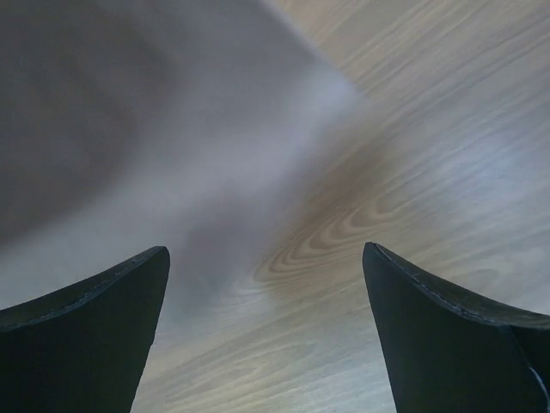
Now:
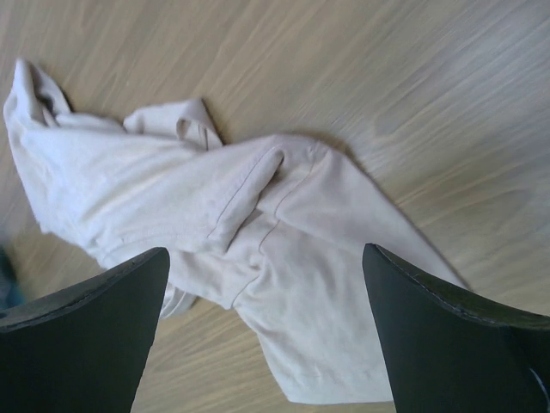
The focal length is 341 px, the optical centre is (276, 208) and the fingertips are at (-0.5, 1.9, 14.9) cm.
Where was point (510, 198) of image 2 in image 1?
[481, 275]
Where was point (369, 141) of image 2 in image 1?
[372, 216]
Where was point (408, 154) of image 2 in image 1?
[402, 230]
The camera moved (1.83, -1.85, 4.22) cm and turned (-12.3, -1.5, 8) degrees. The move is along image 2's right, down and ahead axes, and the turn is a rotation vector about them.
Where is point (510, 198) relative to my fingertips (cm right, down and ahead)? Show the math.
Match in image 1: (481, 275)
Lens distortion: small
Without the rotation = (481, 275) rotated by (12.3, 1.5, -8) degrees = (494, 172)
Shift in y = 172 - 198 = -26 px
Pixels from centre = 172 - 208 = -36 px
Depth = (focal length · move down - pixels from centre · move ahead) / shift = (341 · (-1.85) - (-36) · 4.22) / (-26) = (-630.85 - (-151.92)) / (-26) = -478.93 / (-26) = 18.4 cm
Right of the camera ≈ 12.8 cm
Down from the camera ≈ -0.6 cm
Offset = (right, down, depth) - fingertips = (12.8, -0.6, 18.4) - (-0.5, 1.9, 14.9) = (13.3, -2.5, 3.5) cm
Would closing now pinch that exact spot? no
